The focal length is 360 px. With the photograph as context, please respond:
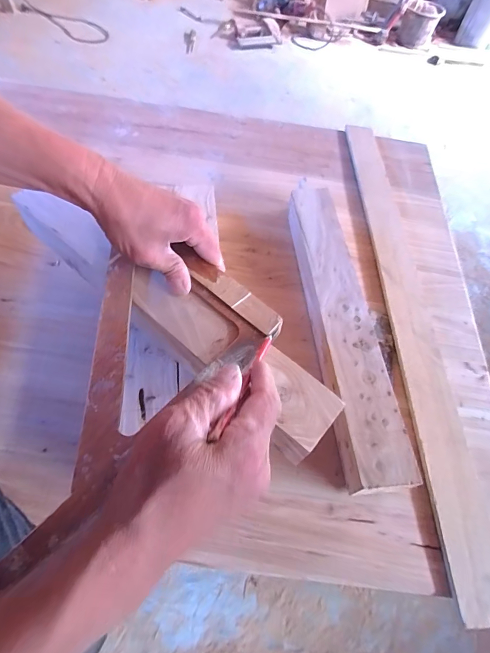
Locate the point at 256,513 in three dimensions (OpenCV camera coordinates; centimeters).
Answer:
(1.2, 19.6, 37.7)

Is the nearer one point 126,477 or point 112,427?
point 126,477

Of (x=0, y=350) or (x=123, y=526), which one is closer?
(x=123, y=526)

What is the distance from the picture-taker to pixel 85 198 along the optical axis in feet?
1.00

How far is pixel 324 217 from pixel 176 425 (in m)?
0.43

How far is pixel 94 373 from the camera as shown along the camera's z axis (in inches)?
12.24

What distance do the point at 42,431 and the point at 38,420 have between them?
0.046 feet

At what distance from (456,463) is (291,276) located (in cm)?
32.2

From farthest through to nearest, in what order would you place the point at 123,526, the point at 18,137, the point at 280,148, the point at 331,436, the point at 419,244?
the point at 280,148 > the point at 419,244 > the point at 331,436 > the point at 18,137 > the point at 123,526

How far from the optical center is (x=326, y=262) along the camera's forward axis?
49.2 cm

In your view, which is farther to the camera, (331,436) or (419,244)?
(419,244)

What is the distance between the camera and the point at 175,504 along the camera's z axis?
192mm

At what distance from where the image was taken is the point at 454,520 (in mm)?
385

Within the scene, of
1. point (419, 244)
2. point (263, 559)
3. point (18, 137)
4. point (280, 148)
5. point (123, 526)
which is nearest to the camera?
point (123, 526)

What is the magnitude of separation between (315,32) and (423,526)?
2.83 m

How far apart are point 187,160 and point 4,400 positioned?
505 mm

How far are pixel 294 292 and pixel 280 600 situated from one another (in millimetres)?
661

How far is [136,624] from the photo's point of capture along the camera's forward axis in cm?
73.1

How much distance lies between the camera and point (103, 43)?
1997mm

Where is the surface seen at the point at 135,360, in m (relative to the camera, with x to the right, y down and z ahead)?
(-0.120, 0.038, 0.395)

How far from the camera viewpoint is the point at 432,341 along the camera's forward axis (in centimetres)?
49.8

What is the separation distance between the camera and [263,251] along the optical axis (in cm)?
57.2

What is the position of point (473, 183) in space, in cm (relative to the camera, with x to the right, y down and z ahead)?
(103.2, -64.6, 163.1)
